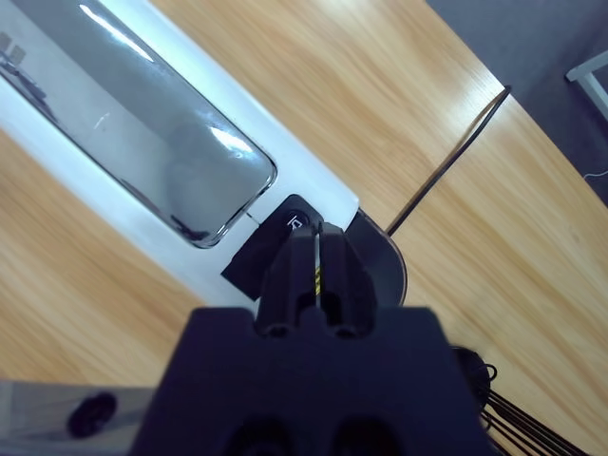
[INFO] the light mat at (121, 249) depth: not in this picture
[INFO] silver lid (x, y): (143, 133)
[INFO] 3D dist pixel (301, 60) to pixel (72, 284): 37 centimetres
[INFO] sensor-to-pixel (505, 356) distance: 39 centimetres
